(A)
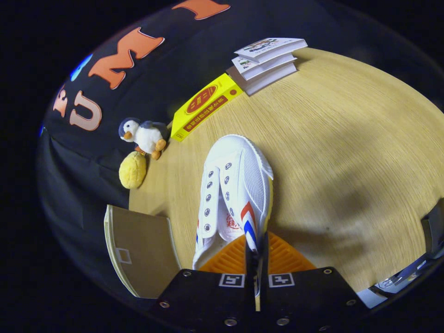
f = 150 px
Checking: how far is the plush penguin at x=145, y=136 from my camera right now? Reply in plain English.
The plush penguin at x=145, y=136 lies at roughly 20.3 inches from the camera.

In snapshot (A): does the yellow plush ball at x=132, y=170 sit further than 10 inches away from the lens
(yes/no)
Yes

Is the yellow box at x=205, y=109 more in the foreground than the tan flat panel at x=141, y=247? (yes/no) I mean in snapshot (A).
No

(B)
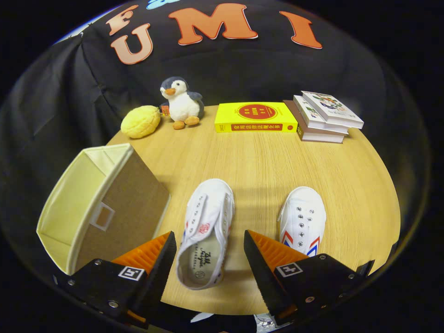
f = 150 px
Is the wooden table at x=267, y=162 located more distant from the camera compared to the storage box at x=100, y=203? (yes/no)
Yes

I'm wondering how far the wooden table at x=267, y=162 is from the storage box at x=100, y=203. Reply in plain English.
From the storage box at x=100, y=203 to the wooden table at x=267, y=162 it is 13.7 inches.

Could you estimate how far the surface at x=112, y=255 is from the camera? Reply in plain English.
The camera sees the surface at x=112, y=255 at a depth of 5.7 inches.

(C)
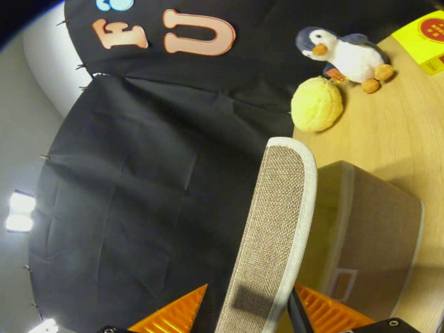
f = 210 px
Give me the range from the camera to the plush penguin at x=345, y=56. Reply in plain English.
The plush penguin at x=345, y=56 is at a depth of 13.1 inches.

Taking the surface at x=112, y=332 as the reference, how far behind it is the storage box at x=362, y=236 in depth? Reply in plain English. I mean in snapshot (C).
Taking the surface at x=112, y=332 as the reference, the storage box at x=362, y=236 is farther away by 3.7 inches.

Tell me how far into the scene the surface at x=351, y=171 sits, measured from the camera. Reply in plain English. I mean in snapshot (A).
The surface at x=351, y=171 sits 5.6 inches from the camera.

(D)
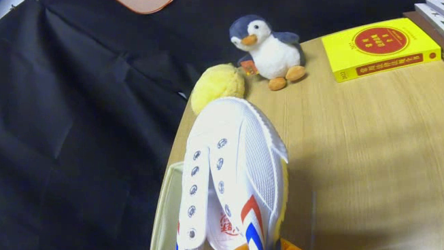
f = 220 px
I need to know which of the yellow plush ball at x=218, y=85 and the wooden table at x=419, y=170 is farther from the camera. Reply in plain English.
Given the yellow plush ball at x=218, y=85 and the wooden table at x=419, y=170, the farther one from the lens is the yellow plush ball.

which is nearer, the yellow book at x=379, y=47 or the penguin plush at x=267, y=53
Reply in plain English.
Between the penguin plush at x=267, y=53 and the yellow book at x=379, y=47, the nearer to the camera turns out to be the yellow book.

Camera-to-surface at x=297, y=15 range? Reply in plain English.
The scene depth at the surface at x=297, y=15 is 22.9 inches.

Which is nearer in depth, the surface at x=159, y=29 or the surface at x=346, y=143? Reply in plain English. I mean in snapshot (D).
The nearer to the camera, of the surface at x=159, y=29 and the surface at x=346, y=143, is the surface at x=346, y=143.

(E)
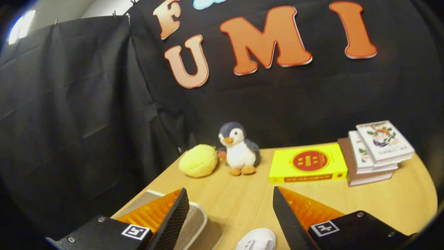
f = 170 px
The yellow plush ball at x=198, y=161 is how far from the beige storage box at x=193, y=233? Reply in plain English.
Straight-line distance, the beige storage box at x=193, y=233 to the yellow plush ball at x=198, y=161: 15.1 inches.

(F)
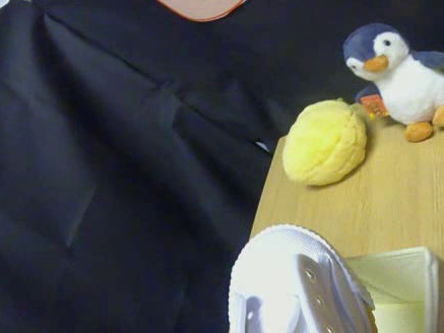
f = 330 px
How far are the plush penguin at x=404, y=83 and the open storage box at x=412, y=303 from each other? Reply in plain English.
The straight-line distance between the plush penguin at x=404, y=83 and the open storage box at x=412, y=303 is 14.2 inches.

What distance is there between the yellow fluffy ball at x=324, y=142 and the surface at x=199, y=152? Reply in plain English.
A straight line from the yellow fluffy ball at x=324, y=142 to the surface at x=199, y=152 would be 22.9 inches long.

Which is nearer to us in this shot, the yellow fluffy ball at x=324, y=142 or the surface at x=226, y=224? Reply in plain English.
Of the surface at x=226, y=224 and the yellow fluffy ball at x=324, y=142, the one nearer the lens is the yellow fluffy ball at x=324, y=142.

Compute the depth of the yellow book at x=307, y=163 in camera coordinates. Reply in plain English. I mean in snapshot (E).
The estimated depth of the yellow book at x=307, y=163 from the camera is 19.3 inches.

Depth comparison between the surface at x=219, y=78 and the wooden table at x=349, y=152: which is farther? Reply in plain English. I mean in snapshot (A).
Of the surface at x=219, y=78 and the wooden table at x=349, y=152, the one with the larger depth is the surface at x=219, y=78.

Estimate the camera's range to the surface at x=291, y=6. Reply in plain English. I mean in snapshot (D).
The estimated depth of the surface at x=291, y=6 from the camera is 22.0 inches.

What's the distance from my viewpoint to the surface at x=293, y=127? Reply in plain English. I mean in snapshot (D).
The scene depth at the surface at x=293, y=127 is 17.8 inches.

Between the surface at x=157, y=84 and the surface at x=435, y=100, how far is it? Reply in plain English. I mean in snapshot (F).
The surface at x=435, y=100 and the surface at x=157, y=84 sit about 30.9 inches from each other.

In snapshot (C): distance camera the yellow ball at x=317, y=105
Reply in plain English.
The yellow ball at x=317, y=105 has a depth from the camera of 17.8 inches.

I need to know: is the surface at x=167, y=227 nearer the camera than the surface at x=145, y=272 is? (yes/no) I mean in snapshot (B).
No

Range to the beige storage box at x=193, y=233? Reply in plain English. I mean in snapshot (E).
From where the picture was taken, the beige storage box at x=193, y=233 is about 10.7 inches away.

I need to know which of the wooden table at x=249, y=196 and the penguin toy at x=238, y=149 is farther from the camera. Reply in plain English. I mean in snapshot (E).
Looking at the wooden table at x=249, y=196 and the penguin toy at x=238, y=149, the one further back is the penguin toy.

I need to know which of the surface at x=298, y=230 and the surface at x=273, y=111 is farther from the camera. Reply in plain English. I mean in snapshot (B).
Ranking the surface at x=298, y=230 and the surface at x=273, y=111 by depth, the farther comes out as the surface at x=273, y=111.

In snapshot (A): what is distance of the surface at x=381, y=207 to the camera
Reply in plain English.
Along the camera's viewing axis, the surface at x=381, y=207 is 3.8 inches out.

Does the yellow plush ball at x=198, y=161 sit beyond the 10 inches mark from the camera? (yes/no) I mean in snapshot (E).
Yes

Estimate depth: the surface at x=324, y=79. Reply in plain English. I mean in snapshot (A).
The surface at x=324, y=79 has a depth from the camera of 8.3 inches.

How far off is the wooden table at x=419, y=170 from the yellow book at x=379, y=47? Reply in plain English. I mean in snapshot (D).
The direct distance between the yellow book at x=379, y=47 and the wooden table at x=419, y=170 works out to 12.4 inches.

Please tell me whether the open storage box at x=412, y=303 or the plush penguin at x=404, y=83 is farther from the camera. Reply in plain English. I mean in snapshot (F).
Looking at the open storage box at x=412, y=303 and the plush penguin at x=404, y=83, the one further back is the plush penguin.

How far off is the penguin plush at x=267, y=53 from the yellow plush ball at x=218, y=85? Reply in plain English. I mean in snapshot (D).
A straight line from the yellow plush ball at x=218, y=85 to the penguin plush at x=267, y=53 would be 6.1 inches long.

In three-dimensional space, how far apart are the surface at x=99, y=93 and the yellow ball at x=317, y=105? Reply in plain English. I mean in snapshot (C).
The straight-line distance between the surface at x=99, y=93 and the yellow ball at x=317, y=105 is 47.1 inches.

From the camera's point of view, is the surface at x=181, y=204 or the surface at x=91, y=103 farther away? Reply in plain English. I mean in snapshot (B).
Depth comparison of the surface at x=91, y=103 and the surface at x=181, y=204: the farther is the surface at x=91, y=103.

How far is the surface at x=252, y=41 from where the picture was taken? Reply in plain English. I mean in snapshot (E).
The surface at x=252, y=41 appears at a camera distance of 24.7 inches.

